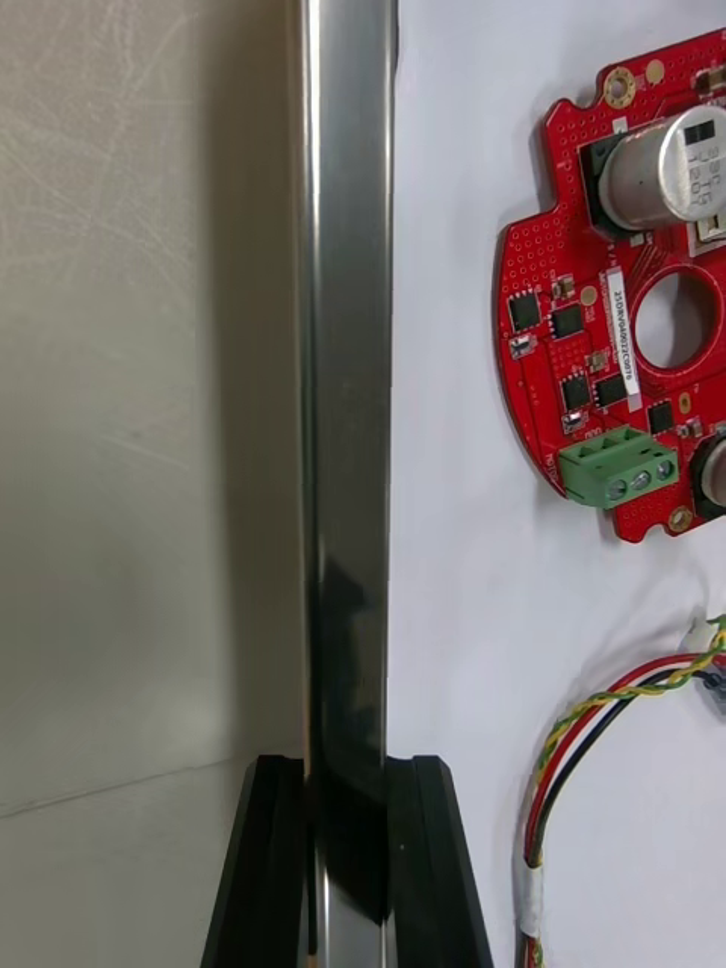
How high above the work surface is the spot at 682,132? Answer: About 0.6 in.
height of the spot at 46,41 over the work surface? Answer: About 0.0 in.
